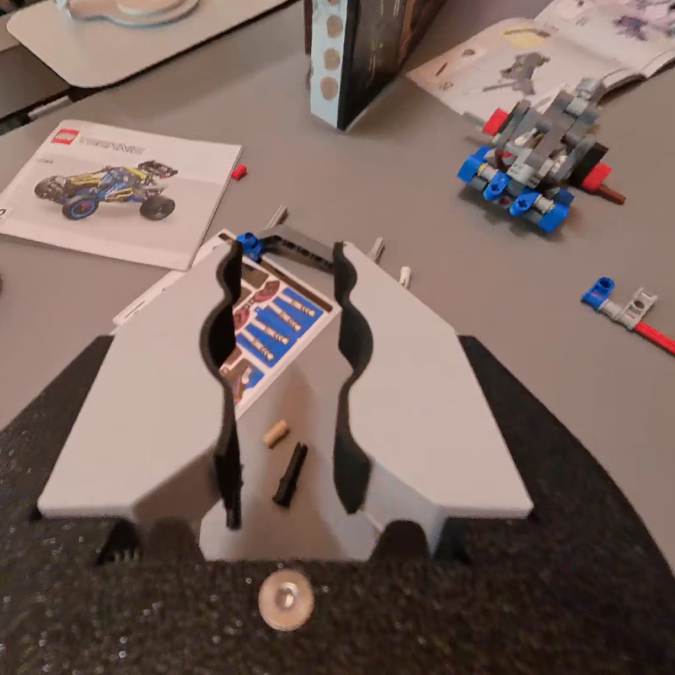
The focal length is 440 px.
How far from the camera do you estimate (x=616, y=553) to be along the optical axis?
6.6 centimetres

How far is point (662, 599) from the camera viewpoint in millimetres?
62

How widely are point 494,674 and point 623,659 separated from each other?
1.7cm

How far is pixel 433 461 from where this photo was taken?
74 millimetres

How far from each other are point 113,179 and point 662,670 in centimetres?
29.7

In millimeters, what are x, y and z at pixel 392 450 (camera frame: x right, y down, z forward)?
(8, 17, 75)

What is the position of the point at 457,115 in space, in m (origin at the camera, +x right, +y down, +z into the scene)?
(0.079, -0.152, 0.297)

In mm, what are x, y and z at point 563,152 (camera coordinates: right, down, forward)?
(123, -104, 251)

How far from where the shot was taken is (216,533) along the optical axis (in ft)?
0.569

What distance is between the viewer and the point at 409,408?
82 mm

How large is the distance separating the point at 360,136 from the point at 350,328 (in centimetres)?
22.2

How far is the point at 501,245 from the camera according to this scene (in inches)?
9.73

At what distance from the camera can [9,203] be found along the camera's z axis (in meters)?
0.237

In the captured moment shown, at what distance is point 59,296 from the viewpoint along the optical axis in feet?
0.714

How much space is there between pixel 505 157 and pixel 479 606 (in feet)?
0.797

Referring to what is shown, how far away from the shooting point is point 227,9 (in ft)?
1.168
